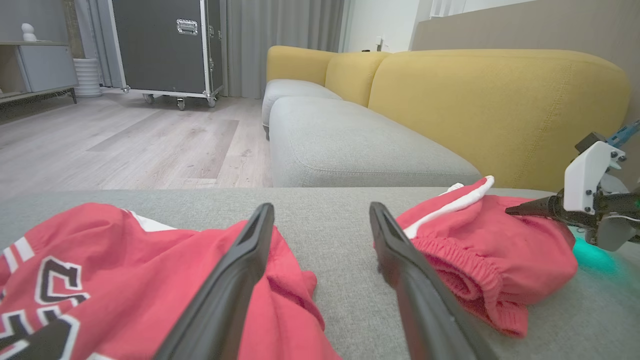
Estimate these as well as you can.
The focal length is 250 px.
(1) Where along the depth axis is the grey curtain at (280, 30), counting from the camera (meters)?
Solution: 2.995 m
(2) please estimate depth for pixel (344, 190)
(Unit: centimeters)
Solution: 39.5 cm
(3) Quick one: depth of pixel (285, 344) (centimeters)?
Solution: 12.8 cm
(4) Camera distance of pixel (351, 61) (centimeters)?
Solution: 182.9 cm
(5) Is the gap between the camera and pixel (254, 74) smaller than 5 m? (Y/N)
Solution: Y
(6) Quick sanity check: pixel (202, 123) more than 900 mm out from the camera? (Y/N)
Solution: Y
